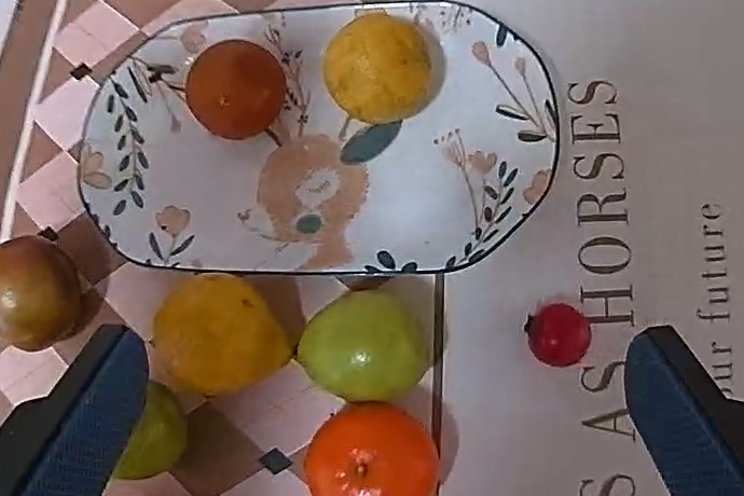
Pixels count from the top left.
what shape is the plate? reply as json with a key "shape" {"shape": "oval"}
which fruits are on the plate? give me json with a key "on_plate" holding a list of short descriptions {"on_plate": ["dark orange round fruit", "yellow round fruit"]}
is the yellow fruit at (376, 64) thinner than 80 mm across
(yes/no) Yes
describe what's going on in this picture a gripper with two dark blue fingers is reaching over a table with a bunch of fruit on it. two of the fruits sit on a white plate with a floral and animal design, and the rest are lying around on the surface. part of the surface has a pink and brown checked pattern, and the other part is pale with printed words.
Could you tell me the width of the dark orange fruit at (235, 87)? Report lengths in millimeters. About 56 mm
